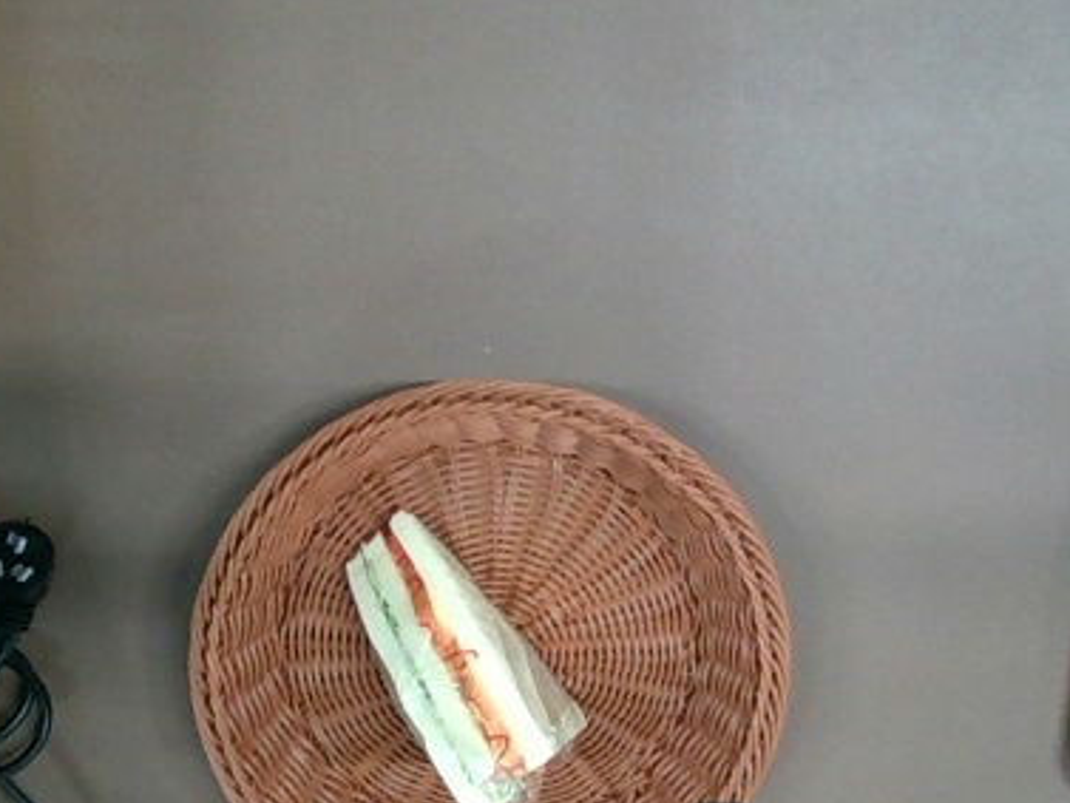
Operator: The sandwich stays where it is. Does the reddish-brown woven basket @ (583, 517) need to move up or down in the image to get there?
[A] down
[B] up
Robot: A
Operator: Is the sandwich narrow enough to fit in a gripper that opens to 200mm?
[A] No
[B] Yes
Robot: B
